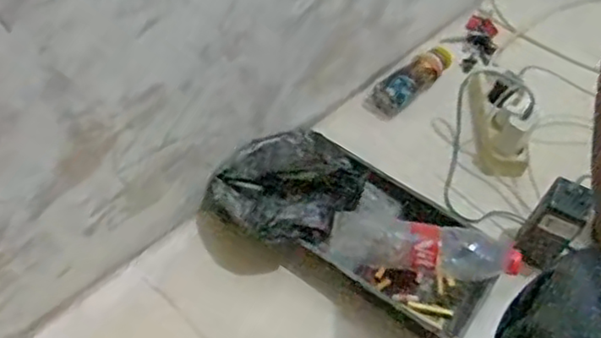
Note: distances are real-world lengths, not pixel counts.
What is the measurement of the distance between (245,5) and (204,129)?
16.5 cm

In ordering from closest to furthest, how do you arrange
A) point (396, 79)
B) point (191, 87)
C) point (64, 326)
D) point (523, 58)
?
point (191, 87), point (64, 326), point (396, 79), point (523, 58)

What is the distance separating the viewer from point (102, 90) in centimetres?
59.0

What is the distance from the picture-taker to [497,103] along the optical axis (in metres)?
0.95

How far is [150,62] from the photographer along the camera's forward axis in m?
0.61

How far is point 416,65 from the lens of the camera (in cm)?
100.9

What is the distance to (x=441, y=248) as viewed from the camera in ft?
2.56

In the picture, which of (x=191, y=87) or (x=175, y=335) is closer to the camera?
(x=191, y=87)

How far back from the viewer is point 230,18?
0.65 metres

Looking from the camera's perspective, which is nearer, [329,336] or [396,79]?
[329,336]

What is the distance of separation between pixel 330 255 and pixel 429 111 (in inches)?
13.23

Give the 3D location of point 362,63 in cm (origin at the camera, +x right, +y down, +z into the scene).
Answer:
(9.2, -15.7, 94.8)

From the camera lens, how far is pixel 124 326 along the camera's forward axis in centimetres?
79.0

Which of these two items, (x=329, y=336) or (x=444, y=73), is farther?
(x=444, y=73)

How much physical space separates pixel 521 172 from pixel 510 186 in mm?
27

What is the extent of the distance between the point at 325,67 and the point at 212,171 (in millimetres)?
228

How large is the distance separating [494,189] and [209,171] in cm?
42.6

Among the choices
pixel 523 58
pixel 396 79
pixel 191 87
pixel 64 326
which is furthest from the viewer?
pixel 523 58

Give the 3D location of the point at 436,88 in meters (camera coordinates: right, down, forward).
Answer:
(0.219, -0.130, 1.024)

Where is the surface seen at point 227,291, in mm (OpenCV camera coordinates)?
(-95, 159, 826)

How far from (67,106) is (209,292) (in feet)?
1.13

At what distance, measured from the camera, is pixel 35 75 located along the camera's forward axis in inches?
20.30

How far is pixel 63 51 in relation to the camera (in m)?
0.52
